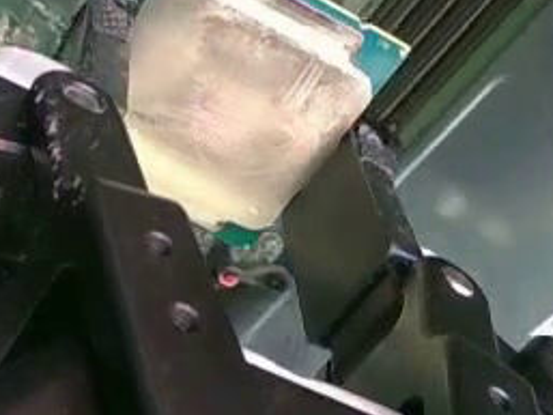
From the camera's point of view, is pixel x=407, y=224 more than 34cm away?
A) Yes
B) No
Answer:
B)
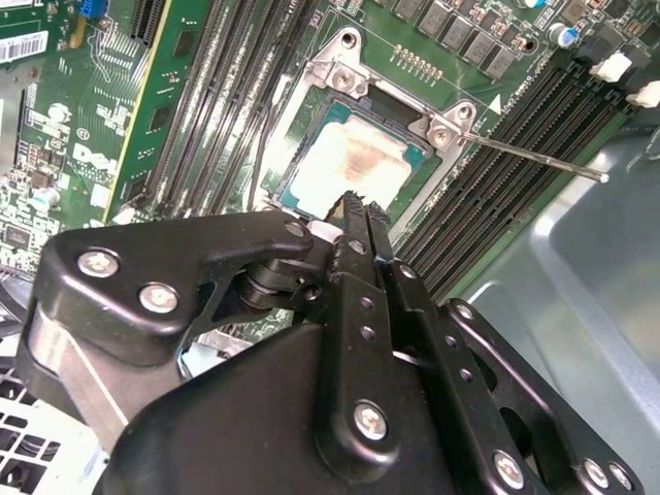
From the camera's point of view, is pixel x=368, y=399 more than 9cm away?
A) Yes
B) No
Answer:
B)
